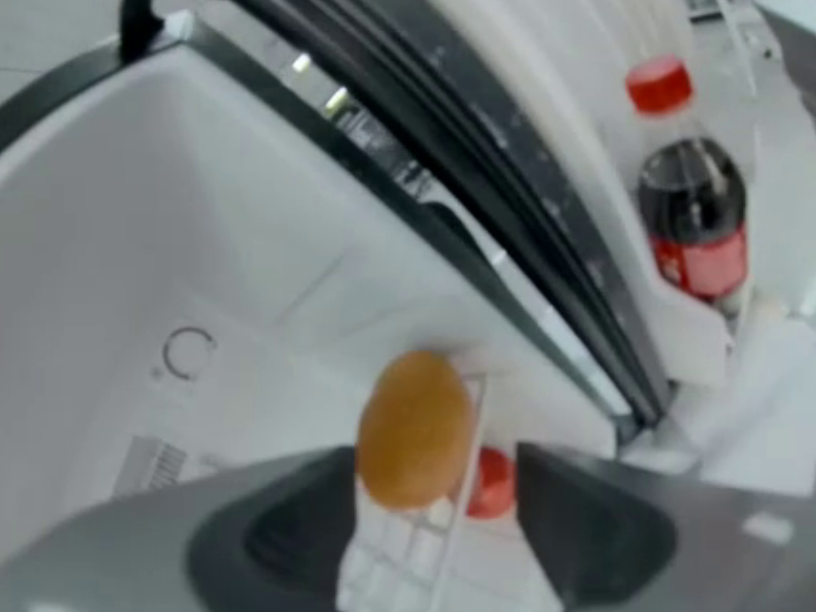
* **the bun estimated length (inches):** 3.5
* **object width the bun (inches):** 2.5
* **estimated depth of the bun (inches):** 5.4
